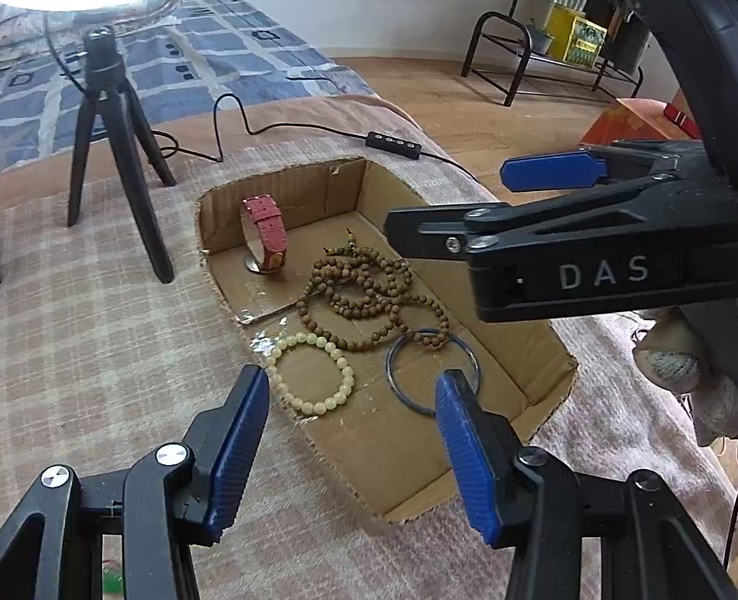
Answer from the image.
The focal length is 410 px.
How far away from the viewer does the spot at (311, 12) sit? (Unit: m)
1.377 m
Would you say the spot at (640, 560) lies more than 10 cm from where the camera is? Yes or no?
no
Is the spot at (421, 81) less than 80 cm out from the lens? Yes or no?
no
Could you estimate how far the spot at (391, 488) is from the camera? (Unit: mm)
231 mm
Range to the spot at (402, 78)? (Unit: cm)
155.0 cm
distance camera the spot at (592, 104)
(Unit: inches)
81.2 in
